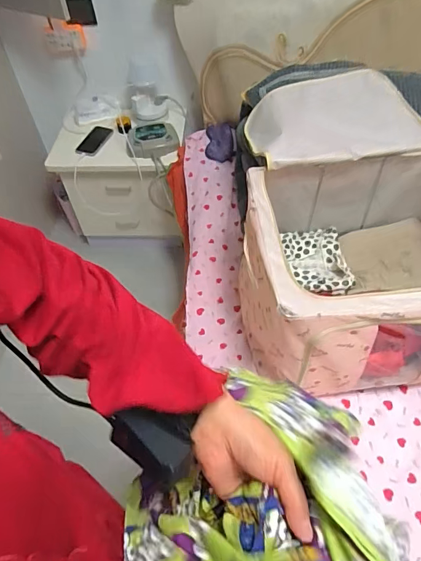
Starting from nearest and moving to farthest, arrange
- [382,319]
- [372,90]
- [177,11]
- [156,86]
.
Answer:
[382,319] → [372,90] → [177,11] → [156,86]

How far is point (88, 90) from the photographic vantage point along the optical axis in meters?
1.480

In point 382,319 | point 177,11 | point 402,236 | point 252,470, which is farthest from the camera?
point 177,11

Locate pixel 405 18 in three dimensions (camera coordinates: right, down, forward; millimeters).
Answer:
(587, -789, 1210)

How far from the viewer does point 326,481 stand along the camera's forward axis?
31.3cm

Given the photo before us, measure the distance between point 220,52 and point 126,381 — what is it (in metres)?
1.291

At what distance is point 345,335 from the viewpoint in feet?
2.293

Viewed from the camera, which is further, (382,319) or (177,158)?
(177,158)

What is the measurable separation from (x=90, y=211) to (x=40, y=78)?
50.4cm

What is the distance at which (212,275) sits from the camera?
3.611ft

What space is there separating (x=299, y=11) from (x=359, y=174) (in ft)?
2.021

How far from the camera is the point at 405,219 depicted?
40.87 inches

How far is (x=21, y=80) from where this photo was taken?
1459mm

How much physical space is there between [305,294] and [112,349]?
431mm

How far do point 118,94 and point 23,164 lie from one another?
1.603ft

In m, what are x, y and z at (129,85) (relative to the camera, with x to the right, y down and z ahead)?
(-0.294, -0.711, 1.458)

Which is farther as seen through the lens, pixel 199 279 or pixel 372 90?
pixel 199 279

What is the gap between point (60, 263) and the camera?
338 millimetres

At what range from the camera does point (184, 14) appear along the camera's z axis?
129.5 centimetres

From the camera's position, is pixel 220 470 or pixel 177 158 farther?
pixel 177 158

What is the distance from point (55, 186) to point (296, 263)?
114.2 cm

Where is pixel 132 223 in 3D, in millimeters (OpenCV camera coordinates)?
(-310, -224, 1587)

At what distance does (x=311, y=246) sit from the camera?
1.041 metres
